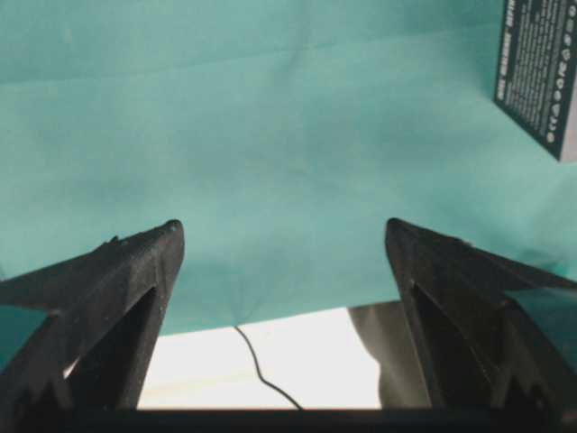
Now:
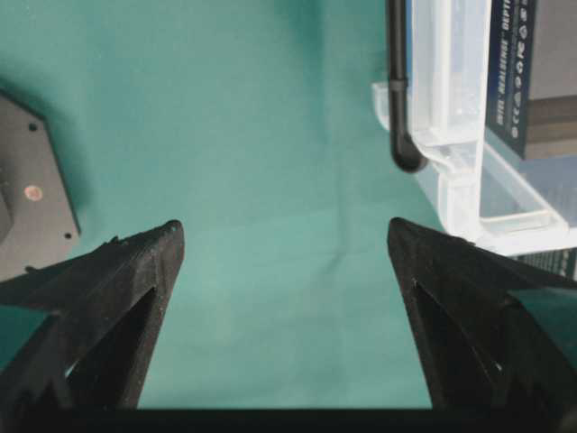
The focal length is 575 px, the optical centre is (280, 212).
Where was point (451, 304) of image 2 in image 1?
on the gripper
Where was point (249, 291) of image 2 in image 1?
[189, 100]
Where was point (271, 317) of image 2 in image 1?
[218, 136]
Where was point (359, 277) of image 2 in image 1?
[321, 83]
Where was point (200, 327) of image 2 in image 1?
[133, 150]
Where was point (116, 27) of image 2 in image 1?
out of view
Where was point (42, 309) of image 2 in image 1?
on the gripper
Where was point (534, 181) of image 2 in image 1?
out of view
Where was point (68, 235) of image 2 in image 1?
out of view
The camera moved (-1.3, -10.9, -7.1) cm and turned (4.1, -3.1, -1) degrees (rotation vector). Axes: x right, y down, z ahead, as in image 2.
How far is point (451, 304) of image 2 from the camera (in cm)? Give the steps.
Match in image 1: it moves with the camera, so can't triangulate
Depth by eye ≈ 11.4 cm
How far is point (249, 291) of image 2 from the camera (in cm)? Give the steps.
Match in image 1: (189, 100)
Lens distortion: small
Corrected for the turn = (189, 100) rotated by (-4.1, 3.1, 1) degrees = (223, 142)
Shift in y = 142 - 291 = -149 px
Pixels from centre = 142 - 212 = -70 px
Depth = (focal length × move down - pixels from centre × move ahead) / shift = (575 × (-10.9) - (-70) × (-7.1)) / (-149) = (-6267.5 - 497) / (-149) = -6764.5 / (-149) = 45.4 cm
